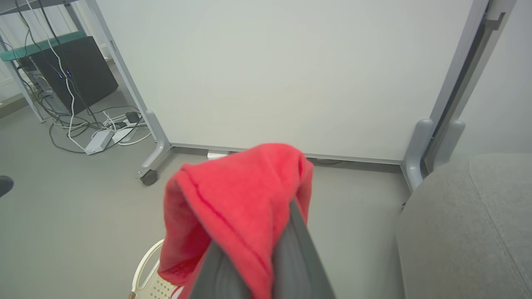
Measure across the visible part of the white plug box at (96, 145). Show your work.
Actual size ≈ 16.9 cm
Edges: (90, 154), (108, 130)
Size in the image = √((108 − 90)² + (154 − 130)²) = 30 px
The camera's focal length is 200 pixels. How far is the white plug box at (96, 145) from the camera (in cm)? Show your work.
Depth = focal length × actual size / size in the image = 200 × 16.9 / 30 = 112.7 cm
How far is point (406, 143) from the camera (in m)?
0.614
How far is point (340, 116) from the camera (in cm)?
61.3
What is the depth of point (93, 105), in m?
1.596
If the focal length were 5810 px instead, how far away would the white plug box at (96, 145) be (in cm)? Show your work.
Depth = focal length × actual size / size in the image = 5810 × 16.9 / 30 = 3273.0 cm
